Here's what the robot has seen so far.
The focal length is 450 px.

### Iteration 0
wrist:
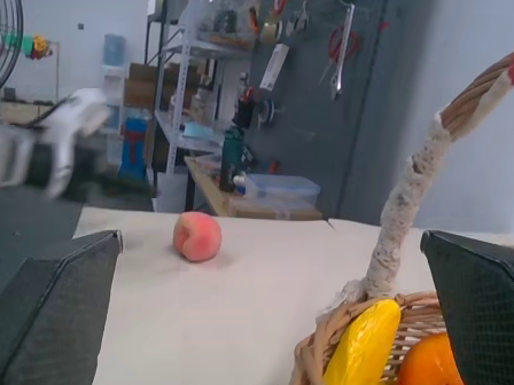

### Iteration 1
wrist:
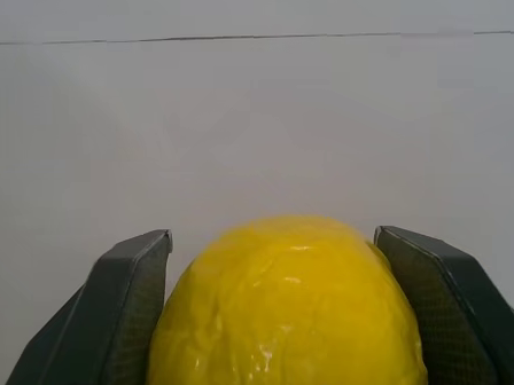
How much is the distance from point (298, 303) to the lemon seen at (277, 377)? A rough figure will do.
About 11 mm.
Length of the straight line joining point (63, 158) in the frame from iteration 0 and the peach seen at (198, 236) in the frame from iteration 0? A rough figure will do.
About 169 mm.
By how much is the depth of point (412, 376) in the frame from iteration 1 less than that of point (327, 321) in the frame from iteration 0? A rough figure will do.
174 mm.
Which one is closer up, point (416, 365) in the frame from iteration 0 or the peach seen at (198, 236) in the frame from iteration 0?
Point (416, 365) in the frame from iteration 0.
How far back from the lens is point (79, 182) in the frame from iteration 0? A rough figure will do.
About 445 mm.
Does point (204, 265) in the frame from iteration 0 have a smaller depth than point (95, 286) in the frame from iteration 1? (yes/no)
No.
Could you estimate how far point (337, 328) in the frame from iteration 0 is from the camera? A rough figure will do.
About 238 mm.
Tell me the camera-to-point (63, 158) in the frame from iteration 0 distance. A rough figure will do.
About 425 mm.
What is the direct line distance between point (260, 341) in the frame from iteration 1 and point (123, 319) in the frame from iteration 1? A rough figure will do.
About 19 mm.
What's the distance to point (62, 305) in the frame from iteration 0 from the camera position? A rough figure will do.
About 69 mm.
